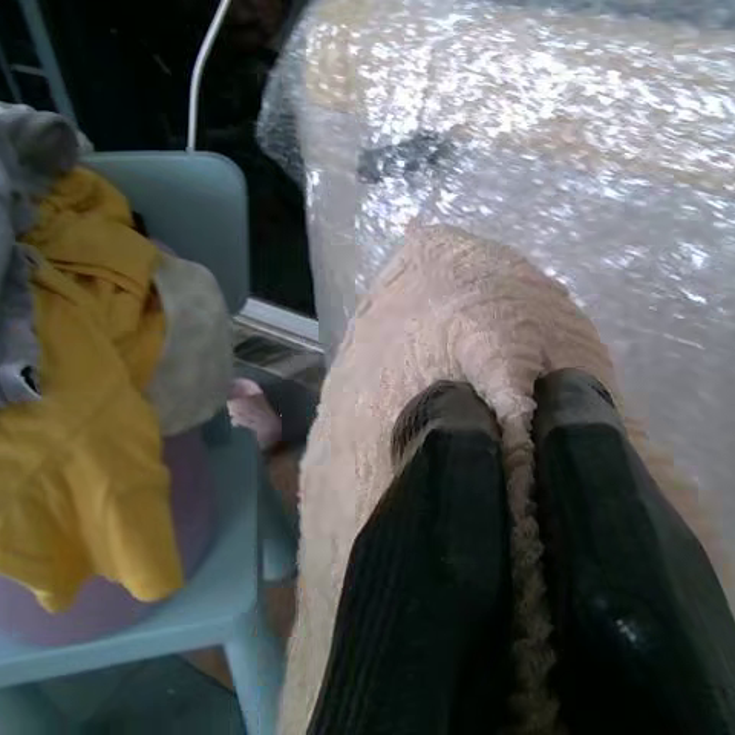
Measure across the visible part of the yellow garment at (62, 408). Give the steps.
Actual size ≈ 28.1 cm
Opposite edges: (47, 197), (75, 592)
Size in pixels = √((75 − 47)² + (592 − 197)²) = 396 px
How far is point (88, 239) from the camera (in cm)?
45.5
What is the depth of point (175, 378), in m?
0.461
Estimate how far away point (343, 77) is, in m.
0.332
